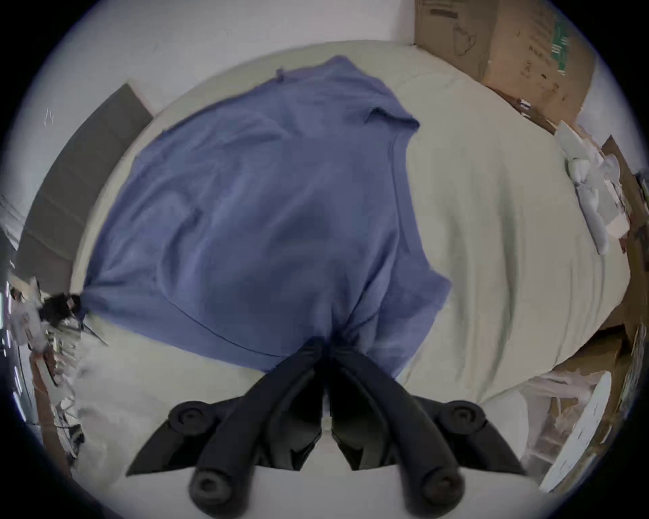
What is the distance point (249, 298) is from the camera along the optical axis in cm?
12.8

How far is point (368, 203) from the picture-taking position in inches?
5.62

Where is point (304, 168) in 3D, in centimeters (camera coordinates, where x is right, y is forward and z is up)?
(-1.7, 15.4, 7.9)

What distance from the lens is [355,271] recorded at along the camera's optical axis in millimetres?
125

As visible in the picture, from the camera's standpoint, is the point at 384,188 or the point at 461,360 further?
the point at 384,188

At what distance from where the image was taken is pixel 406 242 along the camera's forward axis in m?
0.133

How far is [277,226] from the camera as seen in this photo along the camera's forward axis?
0.139 meters

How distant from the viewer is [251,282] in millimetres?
130

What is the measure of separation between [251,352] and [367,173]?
0.559 feet

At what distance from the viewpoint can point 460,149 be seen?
0.511 ft

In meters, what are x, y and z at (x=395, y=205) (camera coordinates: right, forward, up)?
(0.057, 0.142, 0.044)

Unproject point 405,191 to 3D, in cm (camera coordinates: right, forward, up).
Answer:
(6.9, 14.6, 5.8)

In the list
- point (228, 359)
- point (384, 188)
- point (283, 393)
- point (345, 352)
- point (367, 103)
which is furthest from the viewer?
point (367, 103)

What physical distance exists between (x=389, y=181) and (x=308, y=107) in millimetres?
138

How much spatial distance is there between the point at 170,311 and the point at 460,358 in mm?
229

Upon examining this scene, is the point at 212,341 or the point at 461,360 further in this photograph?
the point at 212,341

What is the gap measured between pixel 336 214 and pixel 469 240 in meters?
0.110

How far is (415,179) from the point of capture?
14.9 centimetres

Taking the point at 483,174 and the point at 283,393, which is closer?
the point at 283,393

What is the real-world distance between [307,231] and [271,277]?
4.2cm

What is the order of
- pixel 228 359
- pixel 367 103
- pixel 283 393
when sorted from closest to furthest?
pixel 283 393 < pixel 228 359 < pixel 367 103

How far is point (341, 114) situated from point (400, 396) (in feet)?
0.792

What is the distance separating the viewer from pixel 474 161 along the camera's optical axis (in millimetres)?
149
